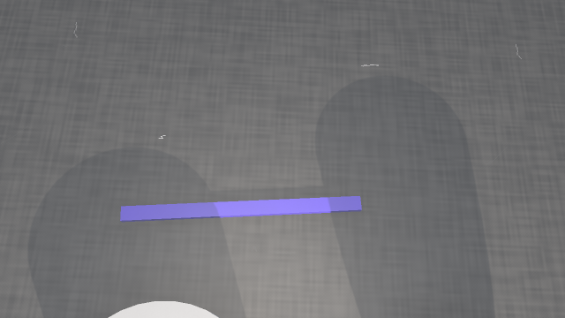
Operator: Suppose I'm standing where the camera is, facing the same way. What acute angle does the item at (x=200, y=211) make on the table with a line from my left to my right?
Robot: 3 degrees
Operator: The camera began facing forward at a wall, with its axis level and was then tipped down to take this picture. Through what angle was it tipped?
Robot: 70 degrees
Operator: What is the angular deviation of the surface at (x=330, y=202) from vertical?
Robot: 90 degrees
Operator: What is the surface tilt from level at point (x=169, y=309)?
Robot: 0 degrees
